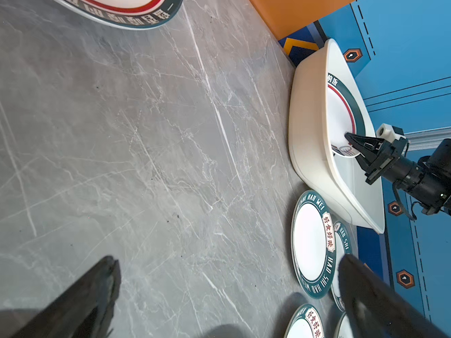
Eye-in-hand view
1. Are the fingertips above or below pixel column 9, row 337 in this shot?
above
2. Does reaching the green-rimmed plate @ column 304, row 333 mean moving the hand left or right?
right
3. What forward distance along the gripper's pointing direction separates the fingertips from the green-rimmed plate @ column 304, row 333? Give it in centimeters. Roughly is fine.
15
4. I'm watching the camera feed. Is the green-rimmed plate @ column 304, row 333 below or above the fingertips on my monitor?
below
